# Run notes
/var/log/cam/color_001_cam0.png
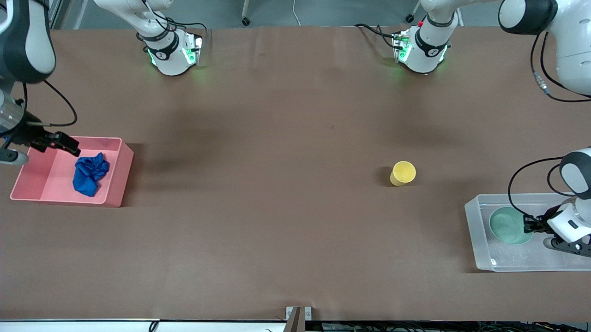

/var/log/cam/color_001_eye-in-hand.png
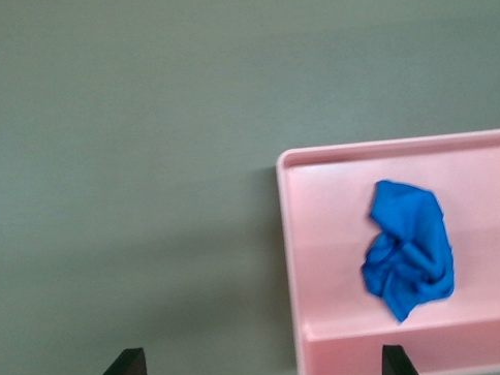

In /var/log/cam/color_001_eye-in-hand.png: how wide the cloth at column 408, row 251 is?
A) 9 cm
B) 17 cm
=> A)
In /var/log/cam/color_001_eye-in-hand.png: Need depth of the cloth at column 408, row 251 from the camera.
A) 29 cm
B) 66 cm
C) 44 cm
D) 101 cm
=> C)
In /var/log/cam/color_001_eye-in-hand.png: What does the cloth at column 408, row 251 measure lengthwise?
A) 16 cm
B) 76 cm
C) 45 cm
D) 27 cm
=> A)
